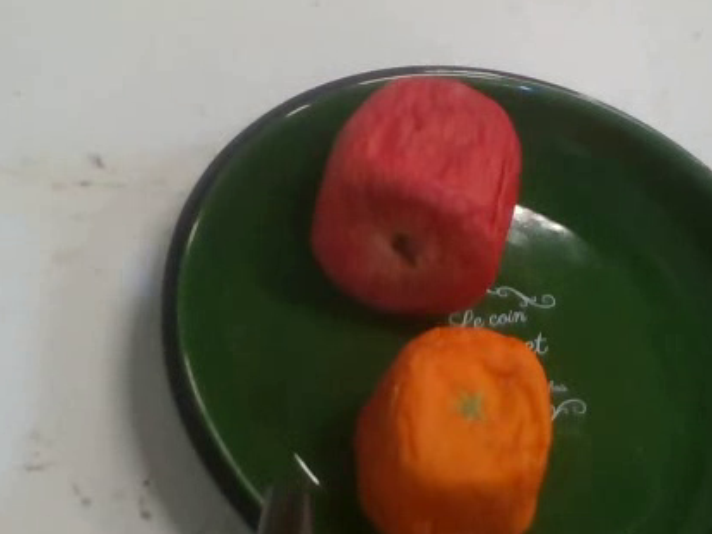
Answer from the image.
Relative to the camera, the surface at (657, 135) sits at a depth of 404 millimetres.
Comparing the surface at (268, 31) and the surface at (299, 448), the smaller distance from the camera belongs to the surface at (299, 448).
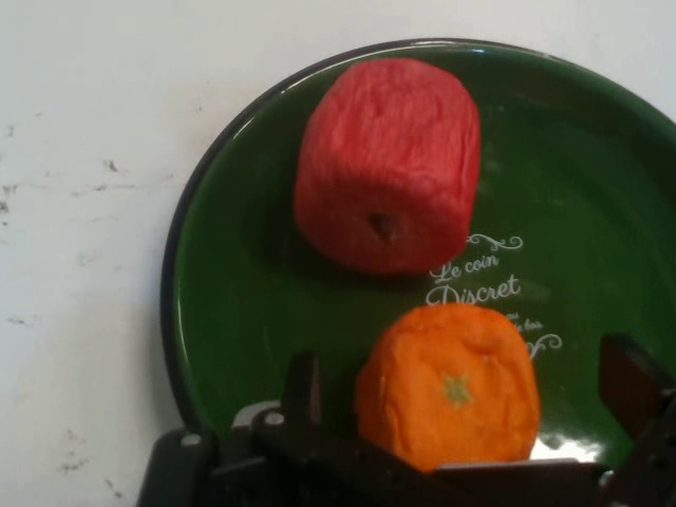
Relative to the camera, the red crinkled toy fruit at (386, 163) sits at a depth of 206 millimetres.
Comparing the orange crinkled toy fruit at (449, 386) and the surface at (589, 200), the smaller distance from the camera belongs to the orange crinkled toy fruit at (449, 386).
